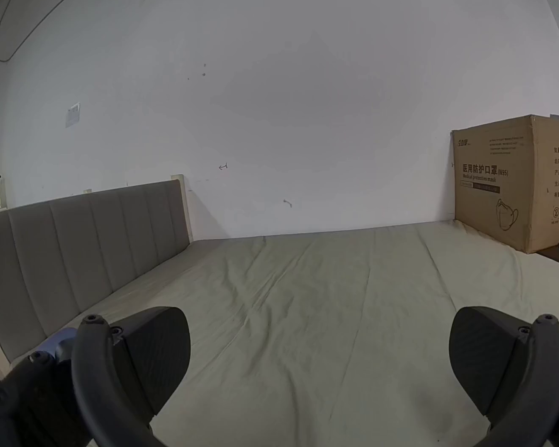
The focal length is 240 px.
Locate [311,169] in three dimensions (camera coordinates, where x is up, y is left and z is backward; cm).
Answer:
(27.7, -16.1, -119.7)

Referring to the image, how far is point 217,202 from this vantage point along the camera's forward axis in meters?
1.325

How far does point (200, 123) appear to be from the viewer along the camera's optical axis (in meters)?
1.238

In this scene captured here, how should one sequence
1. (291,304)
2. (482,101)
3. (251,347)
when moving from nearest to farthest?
(251,347) → (291,304) → (482,101)

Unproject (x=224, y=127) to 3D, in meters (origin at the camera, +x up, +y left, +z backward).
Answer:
(0.506, 0.311, -1.222)

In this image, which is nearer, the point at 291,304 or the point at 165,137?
the point at 291,304

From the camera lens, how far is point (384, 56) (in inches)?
38.49

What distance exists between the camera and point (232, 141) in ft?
4.043

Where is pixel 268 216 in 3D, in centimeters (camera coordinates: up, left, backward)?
(3.7, 5.7, -129.3)

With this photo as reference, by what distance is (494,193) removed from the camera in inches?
28.47

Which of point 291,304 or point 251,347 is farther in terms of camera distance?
point 291,304

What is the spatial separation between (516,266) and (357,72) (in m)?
1.136

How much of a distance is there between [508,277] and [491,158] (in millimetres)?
555

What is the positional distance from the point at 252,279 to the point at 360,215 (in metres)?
0.695

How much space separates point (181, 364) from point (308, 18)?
1497 millimetres

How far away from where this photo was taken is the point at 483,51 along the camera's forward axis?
81.7 cm

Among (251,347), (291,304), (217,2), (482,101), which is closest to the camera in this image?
(251,347)

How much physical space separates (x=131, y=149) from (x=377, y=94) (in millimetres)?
1508

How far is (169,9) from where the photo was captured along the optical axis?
108.8cm

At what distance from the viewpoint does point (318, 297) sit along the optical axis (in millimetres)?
621

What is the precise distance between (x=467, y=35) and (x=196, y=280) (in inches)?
74.84

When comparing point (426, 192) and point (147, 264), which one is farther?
point (426, 192)

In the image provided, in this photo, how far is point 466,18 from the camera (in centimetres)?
77.5
